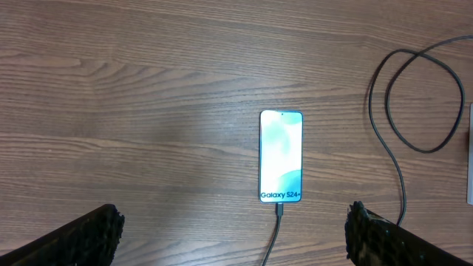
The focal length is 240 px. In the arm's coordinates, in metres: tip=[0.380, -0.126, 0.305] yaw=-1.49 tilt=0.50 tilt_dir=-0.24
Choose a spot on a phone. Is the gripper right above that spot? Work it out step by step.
Phone: pixel (279, 122)
Going straight down, the gripper lands at: (204, 156)
Error right in the image ≈ 0.126 m
Error up in the image ≈ 0.059 m
Image right, in the arm's axes = (cos(yaw), sin(yaw)) = (cos(-1.49), sin(-1.49)) = (0.081, -0.997)
Image up, in the arm's axes = (-sin(yaw), cos(yaw)) = (0.997, 0.081)
Move = error right × image right + error up × image up = 0.126 × (0.081, -0.997) + 0.059 × (0.997, 0.081) = (0.069, -0.121) m
Goal = tip + move = (0.380, -0.126) + (0.069, -0.121) = (0.449, -0.247) m
Length of the move = √(0.069² + (-0.121)²) = 0.139 m
Lined up (within 0.02 m)? 0.139 ≥ 0.02, so no
